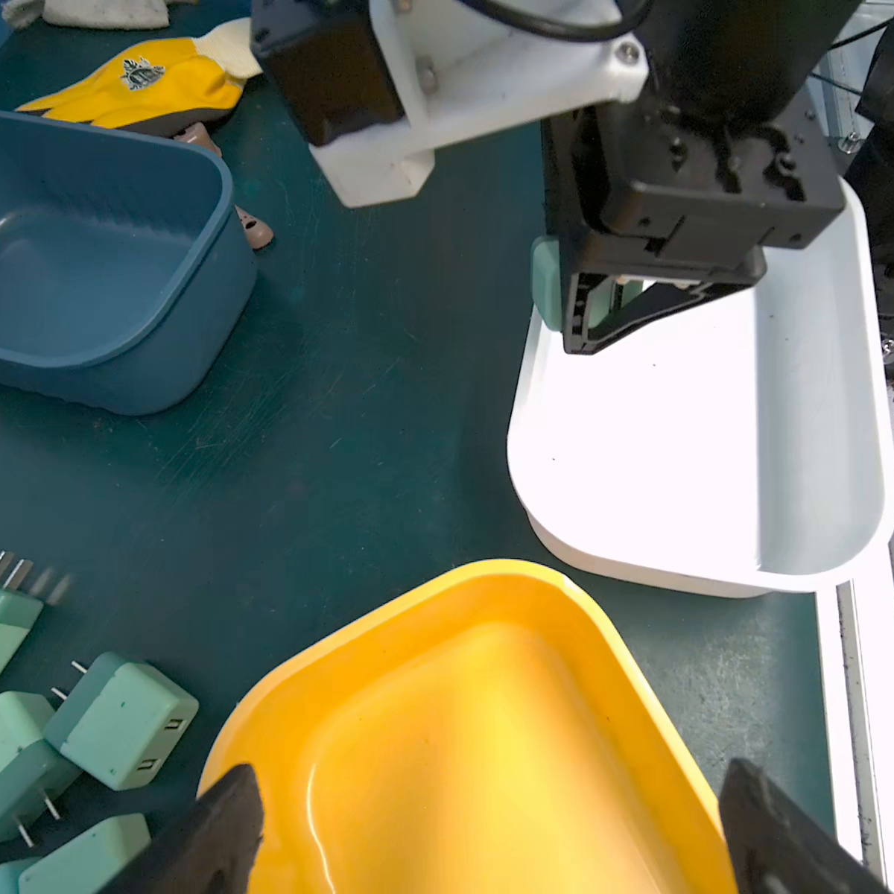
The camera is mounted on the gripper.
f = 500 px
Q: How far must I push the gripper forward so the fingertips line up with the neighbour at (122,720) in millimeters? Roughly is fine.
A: 86 mm.
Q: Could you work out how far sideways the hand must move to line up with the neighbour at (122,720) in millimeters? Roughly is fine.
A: Left 159 mm.
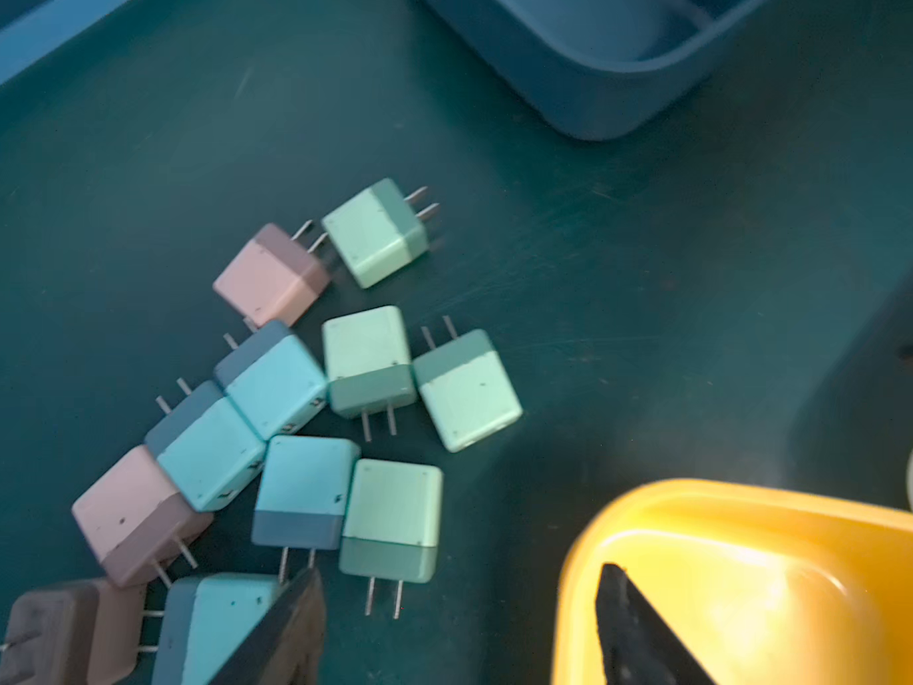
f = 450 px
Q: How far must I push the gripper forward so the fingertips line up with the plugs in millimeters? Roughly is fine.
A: 113 mm.
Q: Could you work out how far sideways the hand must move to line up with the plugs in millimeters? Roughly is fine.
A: Left 88 mm.
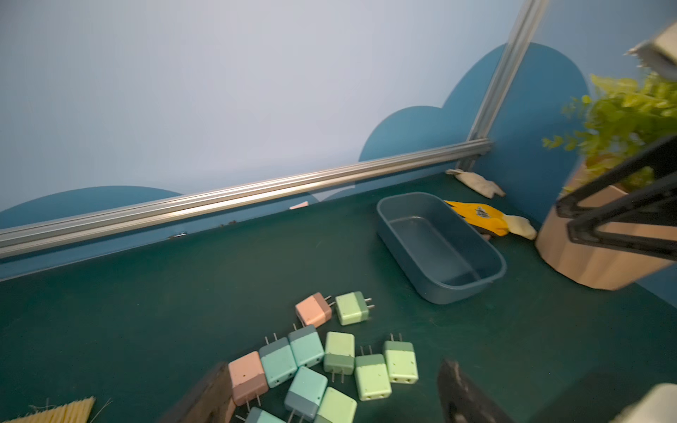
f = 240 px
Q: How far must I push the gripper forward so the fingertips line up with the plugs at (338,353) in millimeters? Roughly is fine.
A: 147 mm.
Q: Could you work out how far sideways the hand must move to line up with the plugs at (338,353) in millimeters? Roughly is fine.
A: Right 5 mm.
